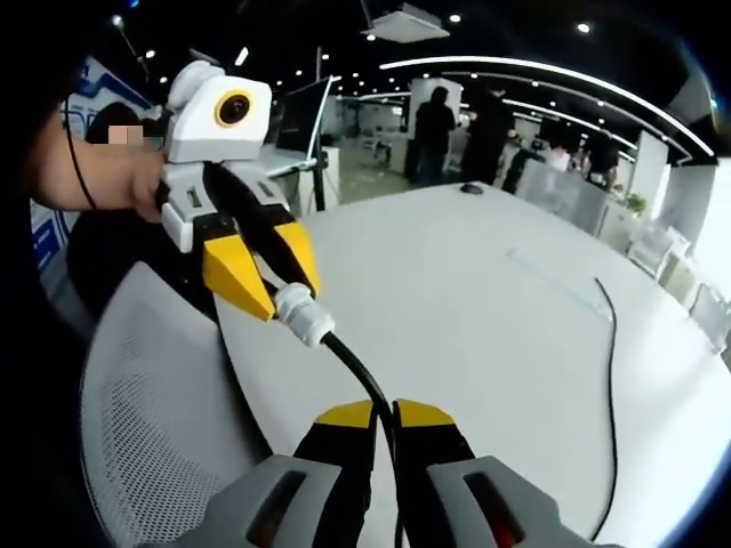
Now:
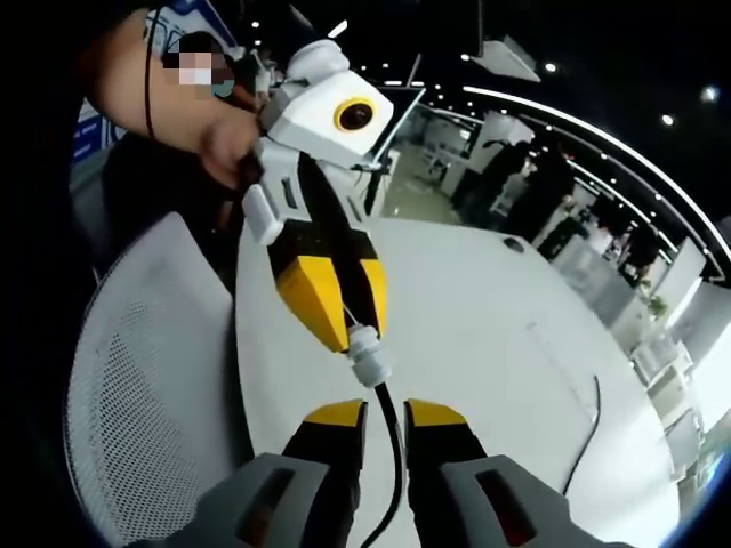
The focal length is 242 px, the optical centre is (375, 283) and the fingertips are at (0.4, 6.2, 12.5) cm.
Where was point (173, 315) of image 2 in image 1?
[165, 353]
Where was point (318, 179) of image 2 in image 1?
[224, 177]
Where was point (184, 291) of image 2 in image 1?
[169, 327]
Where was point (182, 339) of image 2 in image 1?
[180, 373]
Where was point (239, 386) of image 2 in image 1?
[246, 403]
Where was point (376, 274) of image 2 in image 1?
[295, 236]
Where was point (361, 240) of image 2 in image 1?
[274, 212]
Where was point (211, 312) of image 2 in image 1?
[201, 342]
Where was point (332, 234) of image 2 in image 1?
[242, 215]
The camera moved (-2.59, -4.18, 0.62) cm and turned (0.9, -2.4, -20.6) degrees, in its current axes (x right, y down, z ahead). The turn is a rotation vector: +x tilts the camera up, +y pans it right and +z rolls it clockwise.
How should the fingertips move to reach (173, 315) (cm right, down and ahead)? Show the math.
In image 1: (165, 353)
Lens distortion: too large to triangulate
Depth by eye ~ 19.2 cm
Right of the camera ~ -21.8 cm
Down from the camera ~ 3.4 cm
Offset = (right, down, depth) - fingertips = (-21.8, 3.4, 19.2) - (0.4, 6.2, 12.5) = (-22.2, -2.8, 6.7) cm
Between the fingers? no
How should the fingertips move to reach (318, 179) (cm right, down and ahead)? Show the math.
In image 1: (224, 177)
Lens distortion: too large to triangulate
Depth by eye ~ 14.2 cm
Right of the camera ~ -3.7 cm
Down from the camera ~ -6.7 cm
Offset = (right, down, depth) - fingertips = (-3.7, -6.7, 14.2) - (0.4, 6.2, 12.5) = (-4.1, -12.9, 1.7) cm
Between the fingers? no
